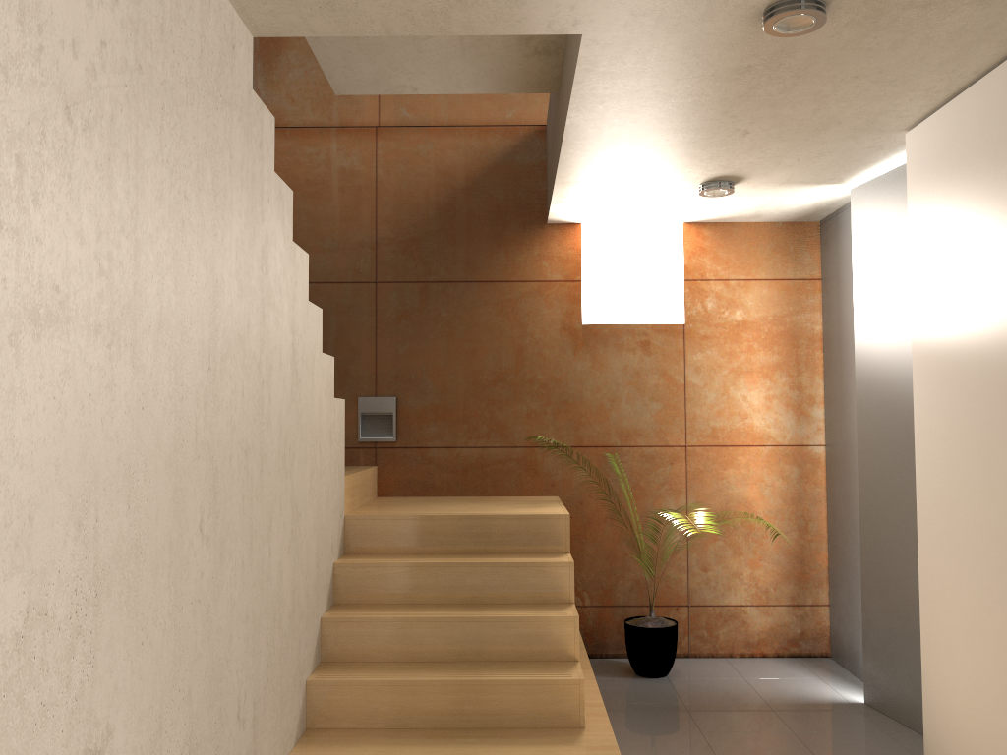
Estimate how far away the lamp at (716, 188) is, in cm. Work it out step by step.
Opposite edges: (699, 189), (734, 188)
True size: about 17.3 cm
Apparent size = sqrt((734 - 699)^2 + (189 - 188)^2) = 35 px
Focal length: about 870 px
Depth = focal length * true size / apparent size = 870 * 17.3 / 35 = 430.0 cm
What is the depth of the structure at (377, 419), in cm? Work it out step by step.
Opposite edges: (377, 396), (377, 441)
True size: about 26.1 cm
Apparent size = 441 - 396 = 45 px
Depth = focal length * true size / apparent size = 870 * 26.1 / 45 = 504.6 cm
